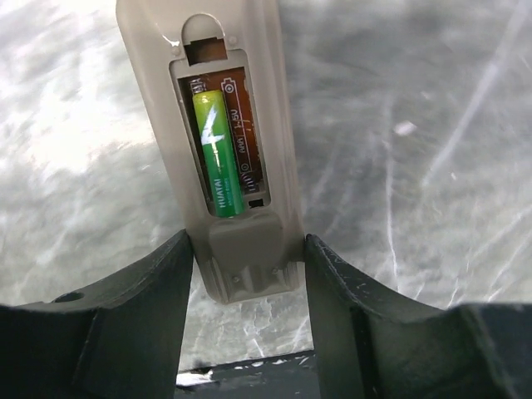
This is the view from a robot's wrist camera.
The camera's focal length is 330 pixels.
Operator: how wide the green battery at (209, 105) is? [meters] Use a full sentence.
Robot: The breadth of the green battery at (209, 105) is about 0.010 meters.
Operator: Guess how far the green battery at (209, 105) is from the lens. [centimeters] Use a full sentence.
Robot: From the lens, the green battery at (209, 105) is about 10.7 centimeters away.
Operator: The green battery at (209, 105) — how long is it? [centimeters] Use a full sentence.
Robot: At full length, the green battery at (209, 105) measures close to 4.5 centimeters.
